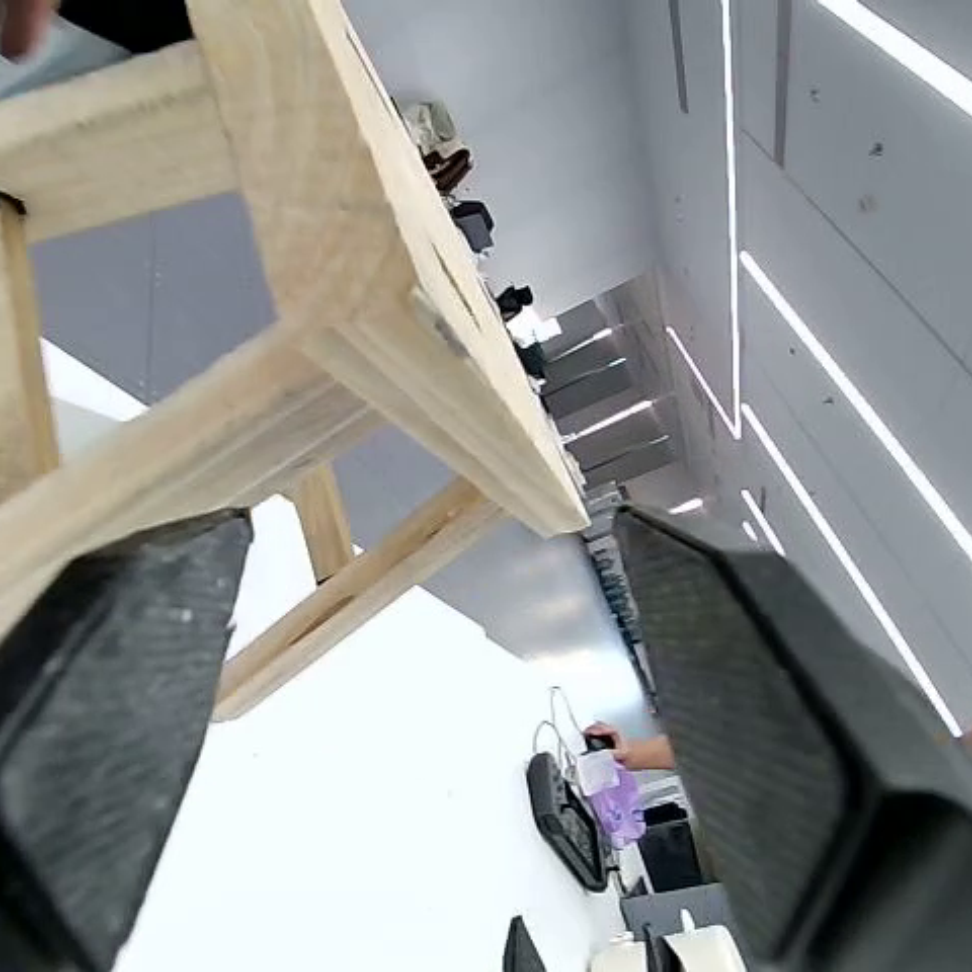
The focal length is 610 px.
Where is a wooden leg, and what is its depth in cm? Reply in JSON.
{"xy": [454, 517], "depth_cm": 20.2}
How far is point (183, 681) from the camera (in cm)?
7.6
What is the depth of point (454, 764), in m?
0.559
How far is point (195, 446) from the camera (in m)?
0.102
